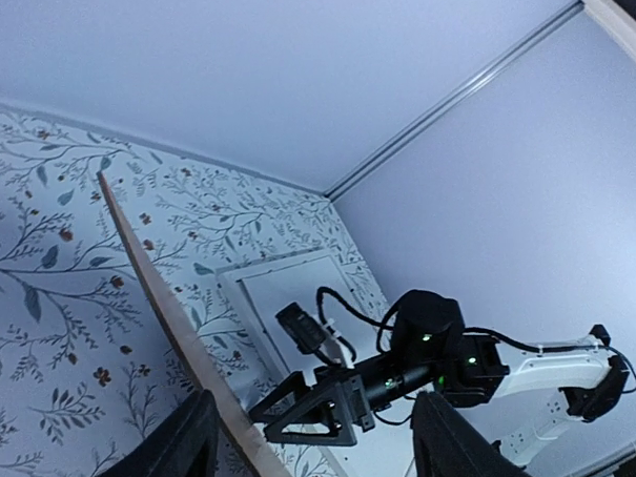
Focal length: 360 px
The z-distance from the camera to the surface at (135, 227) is 15.5 inches.
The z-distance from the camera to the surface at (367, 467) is 17.8 inches.
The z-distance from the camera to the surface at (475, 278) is 32.4 inches.
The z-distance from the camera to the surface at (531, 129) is 30.0 inches.
